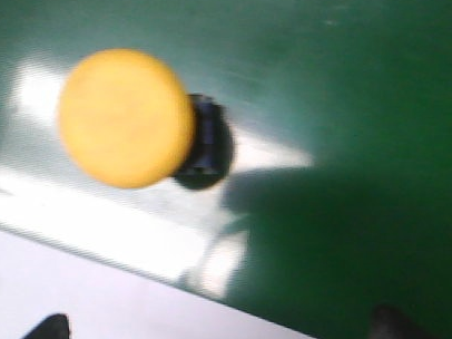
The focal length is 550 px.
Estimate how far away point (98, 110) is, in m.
0.14
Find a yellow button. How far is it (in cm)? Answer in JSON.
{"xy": [125, 104], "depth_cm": 14.2}
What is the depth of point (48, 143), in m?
0.23
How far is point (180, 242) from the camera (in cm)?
22.2
